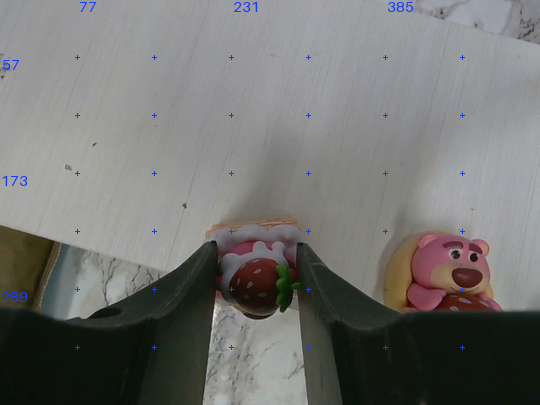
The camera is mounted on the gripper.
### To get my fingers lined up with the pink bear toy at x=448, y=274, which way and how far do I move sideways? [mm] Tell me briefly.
From here, 90 mm right.

